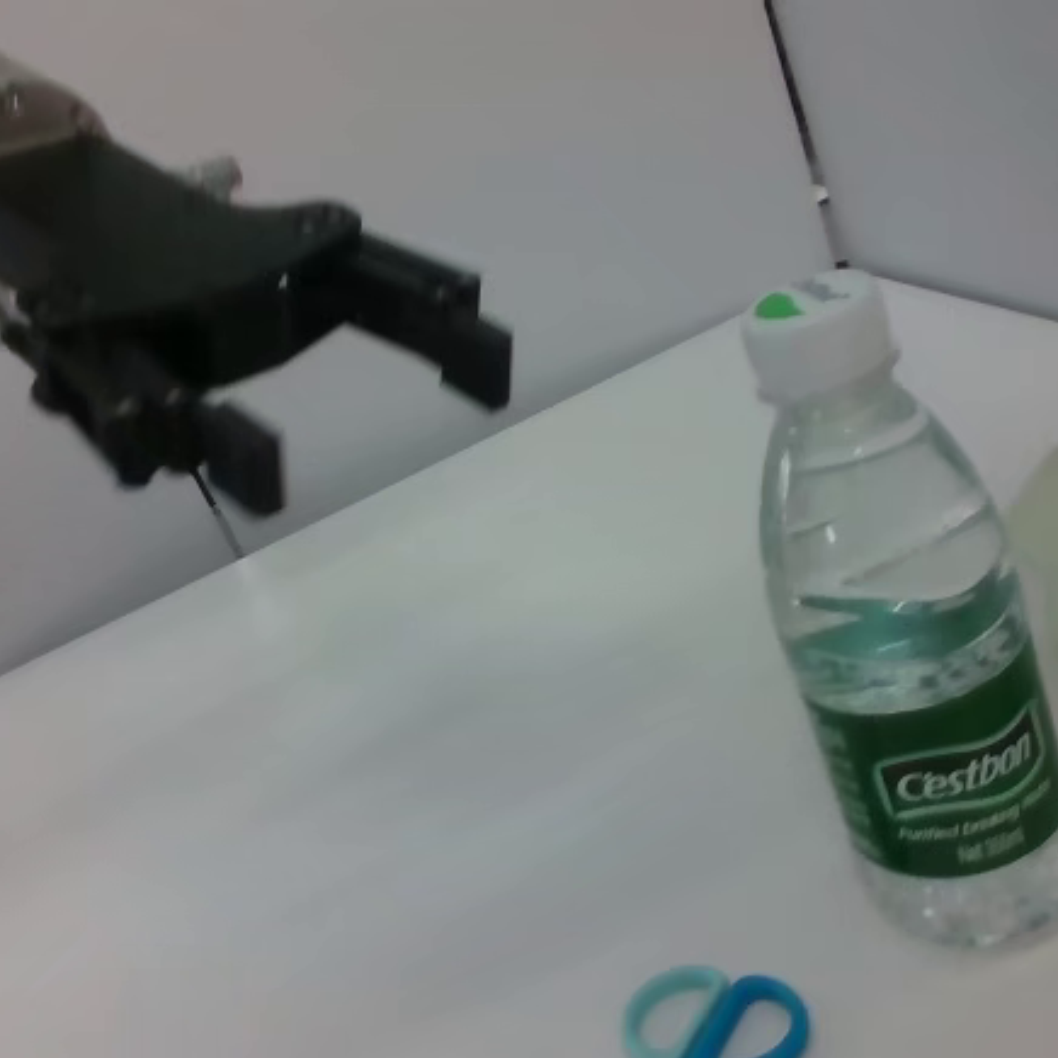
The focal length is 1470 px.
Side to side, the width of the bottle is about 59 millimeters.
